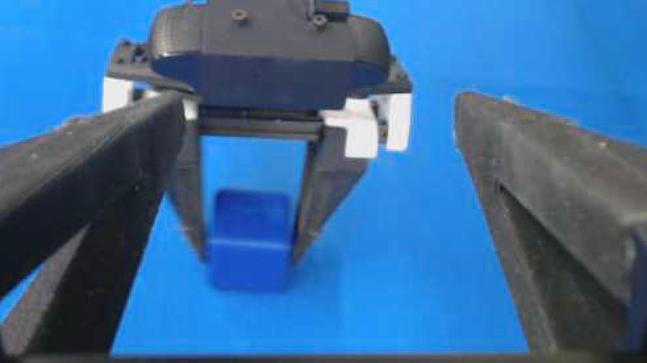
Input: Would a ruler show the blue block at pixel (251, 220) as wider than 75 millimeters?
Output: no
